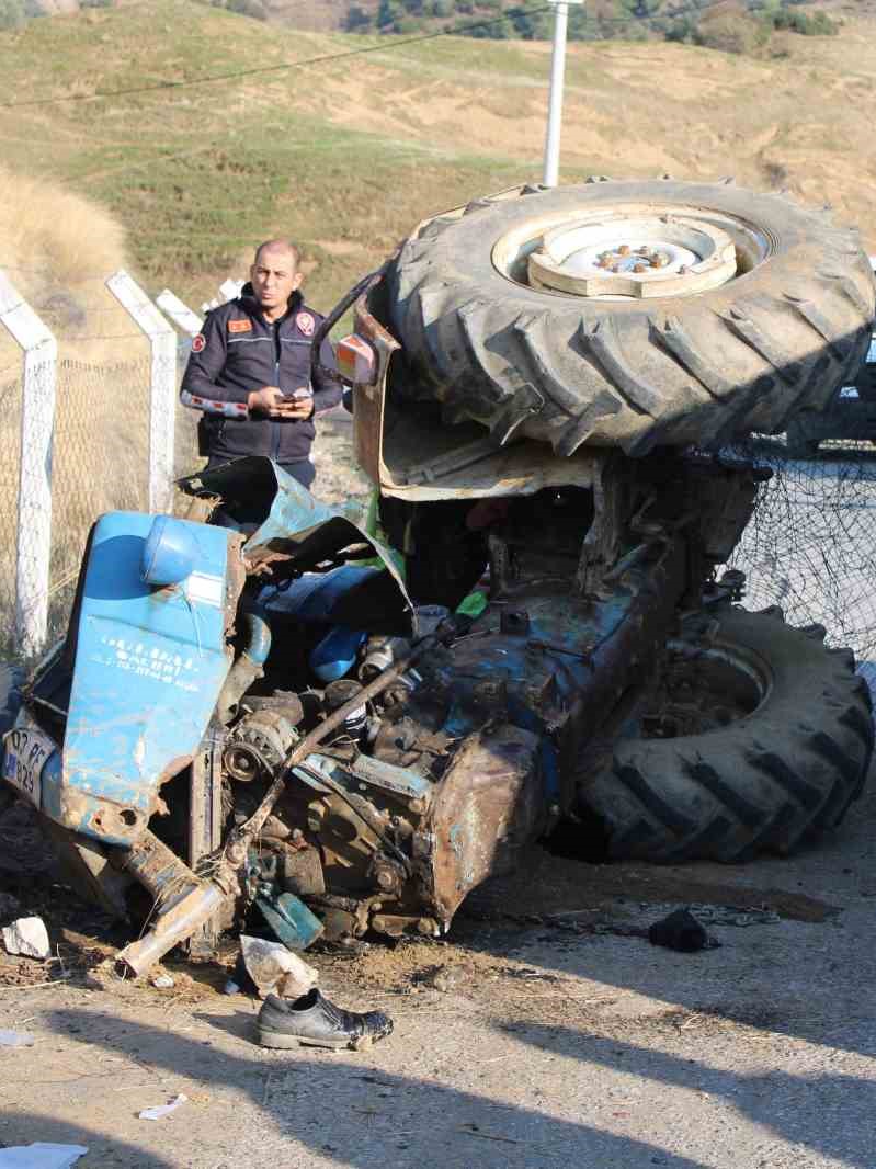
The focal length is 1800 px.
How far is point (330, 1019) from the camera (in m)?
4.281
